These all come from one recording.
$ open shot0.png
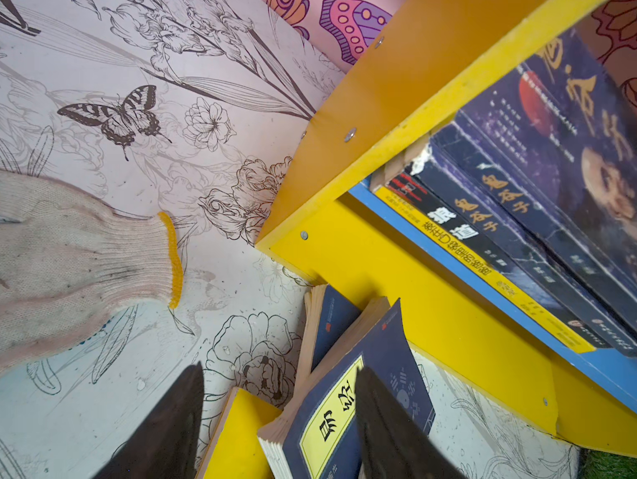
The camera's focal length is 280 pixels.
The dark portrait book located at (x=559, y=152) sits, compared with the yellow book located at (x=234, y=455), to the right in the photo.
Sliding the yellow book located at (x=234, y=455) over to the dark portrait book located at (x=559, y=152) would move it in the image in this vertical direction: up.
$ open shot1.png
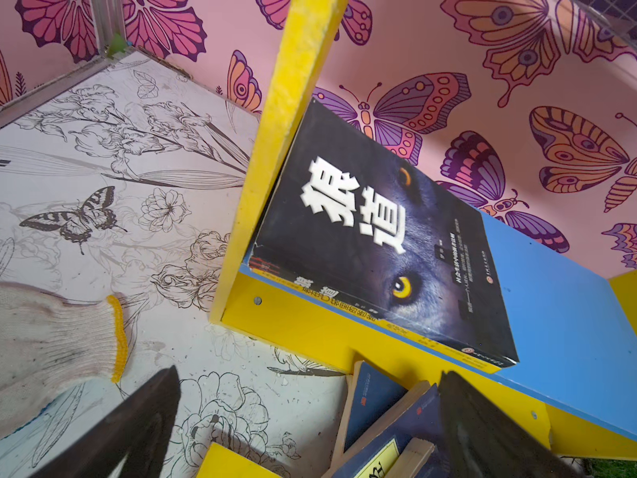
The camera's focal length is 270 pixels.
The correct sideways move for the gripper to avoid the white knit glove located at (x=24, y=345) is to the right.
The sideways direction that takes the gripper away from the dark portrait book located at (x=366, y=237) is left.
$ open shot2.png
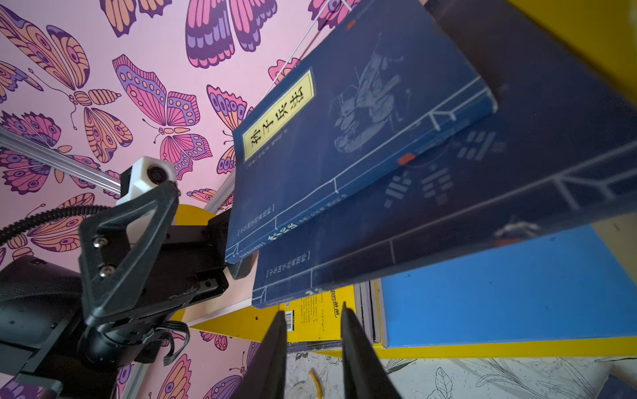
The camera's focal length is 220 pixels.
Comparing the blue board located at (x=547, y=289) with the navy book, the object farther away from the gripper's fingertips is the blue board.
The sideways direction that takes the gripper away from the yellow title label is right.
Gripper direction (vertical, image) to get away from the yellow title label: down.
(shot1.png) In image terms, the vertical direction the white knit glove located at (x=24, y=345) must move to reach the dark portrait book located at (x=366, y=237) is up.
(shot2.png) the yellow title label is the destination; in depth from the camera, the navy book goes farther
